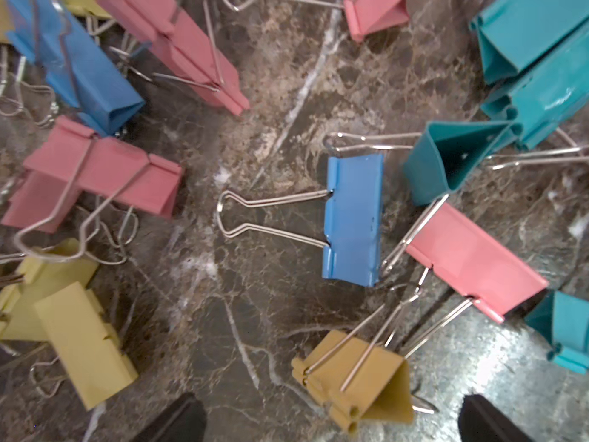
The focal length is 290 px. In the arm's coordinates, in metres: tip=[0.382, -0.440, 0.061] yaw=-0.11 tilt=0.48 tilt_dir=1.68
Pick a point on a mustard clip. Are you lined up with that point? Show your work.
Mustard clip: pixel (356, 376)
Where the gripper would land: (336, 382)
Error right in the picture ≈ 0.008 m
Error up in the picture ≈ 0.002 m
Picture right, in the arm's axes = (cos(yaw), sin(yaw)) = (cos(-0.11), sin(-0.11)) = (0.994, -0.110)
Picture up, in the arm's axes = (-sin(yaw), cos(yaw)) = (0.110, 0.994)
Move = error right × picture right + error up × picture up = 0.008 × (0.994, -0.110) + 0.002 × (0.110, 0.994) = (0.008, 0.001) m
Target = tip + move = (0.382, -0.440) + (0.008, 0.001) = (0.390, -0.439) m
Distance to move = √(0.008² + 0.001²) = 0.008 m
Lined up (within 0.02 m)? 0.008 < 0.02, so yes
